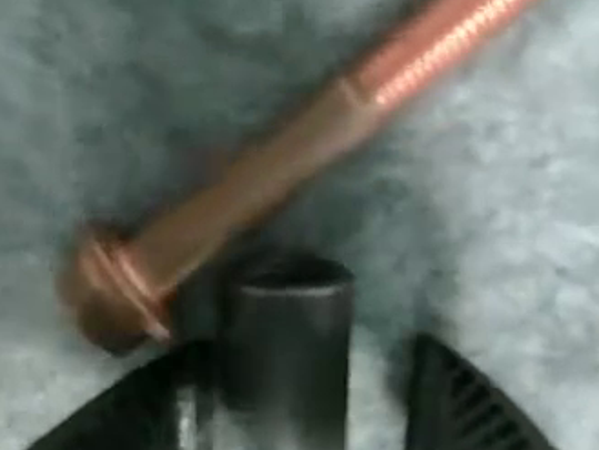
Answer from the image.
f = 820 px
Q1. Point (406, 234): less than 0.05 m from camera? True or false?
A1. false

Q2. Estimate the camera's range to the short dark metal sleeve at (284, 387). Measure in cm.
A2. 10.4 cm

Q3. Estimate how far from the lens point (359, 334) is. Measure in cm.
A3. 11.5 cm

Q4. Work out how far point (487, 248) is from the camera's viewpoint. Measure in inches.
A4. 4.5 in

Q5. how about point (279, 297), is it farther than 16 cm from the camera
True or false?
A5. false

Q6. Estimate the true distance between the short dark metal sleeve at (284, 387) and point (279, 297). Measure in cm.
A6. 1.2 cm

